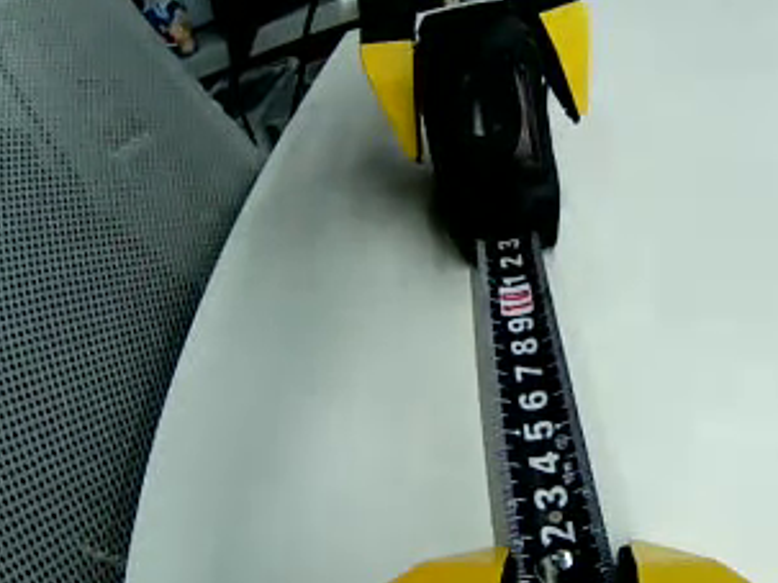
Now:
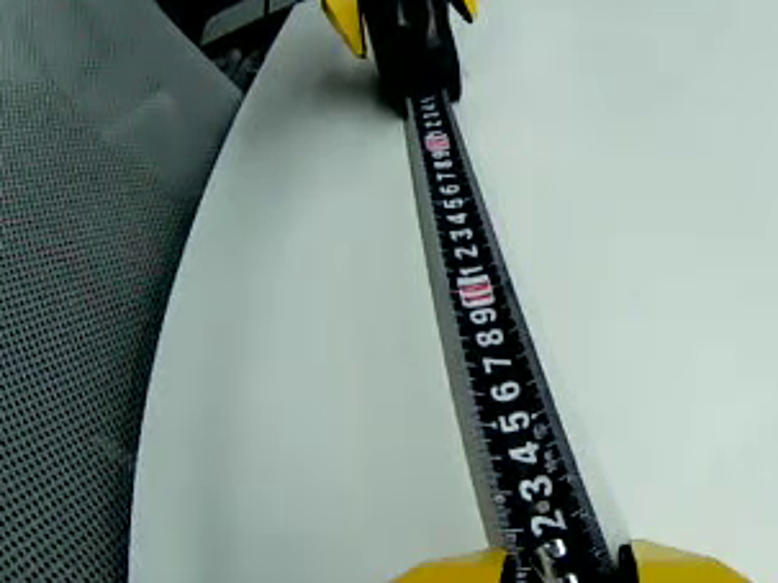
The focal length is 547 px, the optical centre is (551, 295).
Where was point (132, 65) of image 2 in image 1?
[112, 121]
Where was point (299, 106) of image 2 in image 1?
[324, 198]
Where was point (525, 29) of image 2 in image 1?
[632, 122]
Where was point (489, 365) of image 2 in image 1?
moved
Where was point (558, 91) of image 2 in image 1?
[689, 250]
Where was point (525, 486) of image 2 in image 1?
moved
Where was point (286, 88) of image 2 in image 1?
[313, 161]
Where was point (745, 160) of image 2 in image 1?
out of view
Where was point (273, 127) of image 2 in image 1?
[288, 226]
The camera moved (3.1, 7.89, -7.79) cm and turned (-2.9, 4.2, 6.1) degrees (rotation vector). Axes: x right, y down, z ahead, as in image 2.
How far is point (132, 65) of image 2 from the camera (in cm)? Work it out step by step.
Same point in image 1: (112, 121)
Lens distortion: too large to triangulate
Depth by eye ~ 25.8 cm
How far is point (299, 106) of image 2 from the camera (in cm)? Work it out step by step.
Same point in image 1: (324, 198)
Lens distortion: too large to triangulate
Depth by eye ~ 32.4 cm
